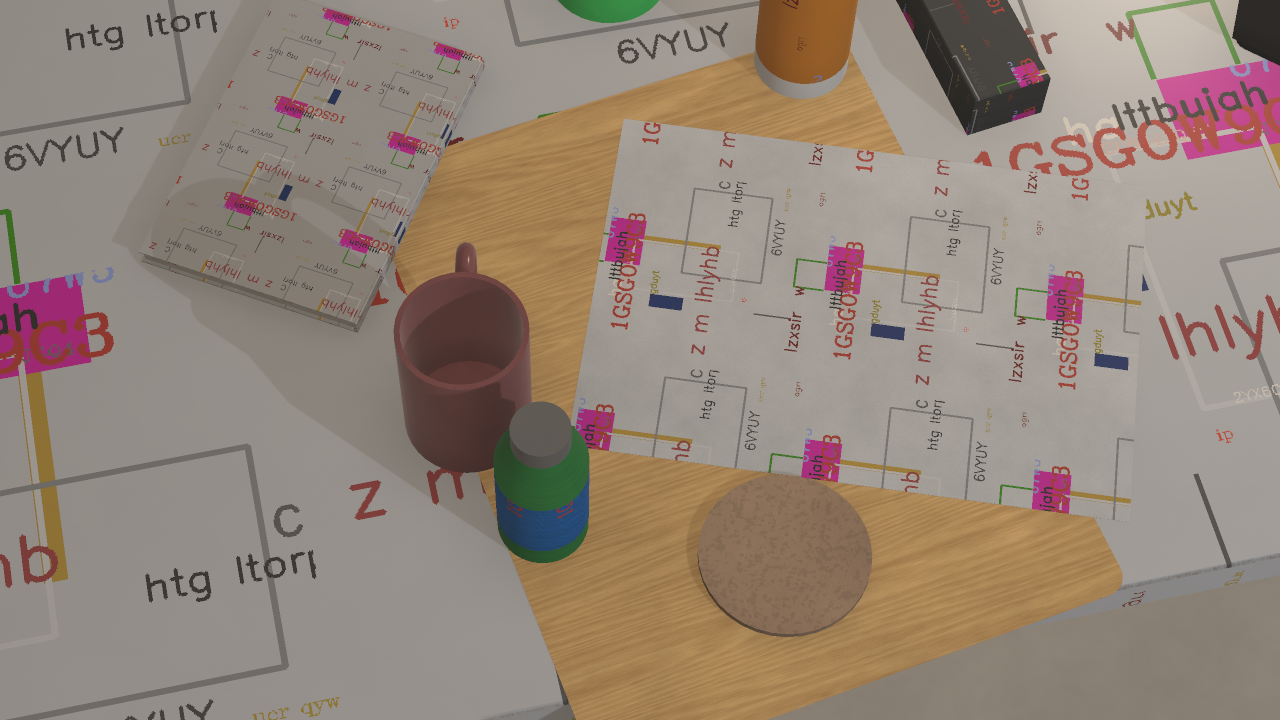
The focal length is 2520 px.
pixel <1000, 645> / the mug @ <461, 349> distance: 0.8 m
lens-to-bottle @ <542, 484> distance: 1.2 m
the mug @ <461, 349> camera range: 1.3 m
range to pixel <1000, 645>: 2.0 m
